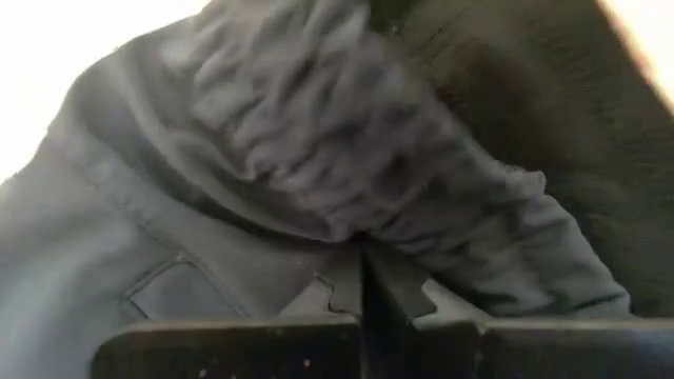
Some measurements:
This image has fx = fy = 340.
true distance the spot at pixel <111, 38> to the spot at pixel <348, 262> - 19 centimeters
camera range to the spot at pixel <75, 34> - 19 centimeters
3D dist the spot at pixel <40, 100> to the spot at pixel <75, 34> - 4 centimeters
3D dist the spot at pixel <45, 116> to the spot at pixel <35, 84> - 2 centimeters
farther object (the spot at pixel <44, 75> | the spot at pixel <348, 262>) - the spot at pixel <44, 75>
